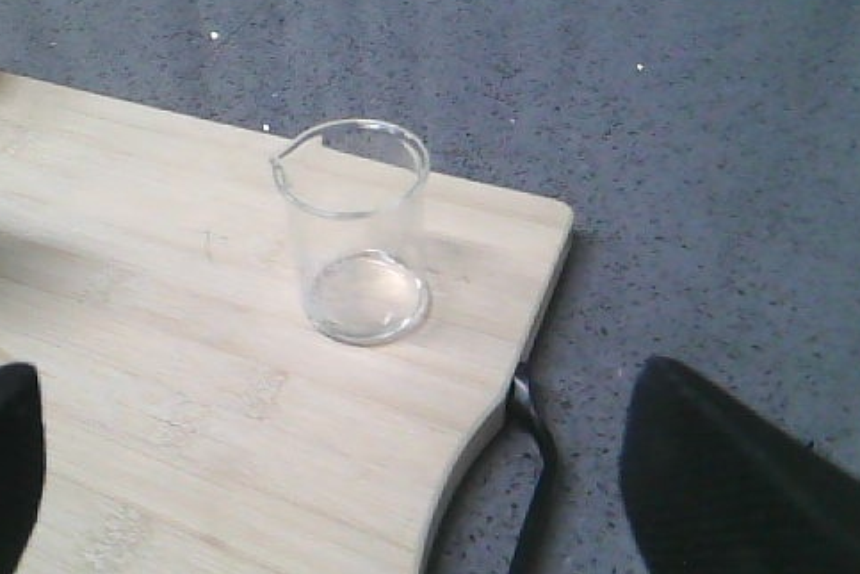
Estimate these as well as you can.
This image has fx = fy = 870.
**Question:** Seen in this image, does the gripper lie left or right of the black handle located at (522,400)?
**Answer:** left

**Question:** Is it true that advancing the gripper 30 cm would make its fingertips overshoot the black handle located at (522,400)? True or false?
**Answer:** true

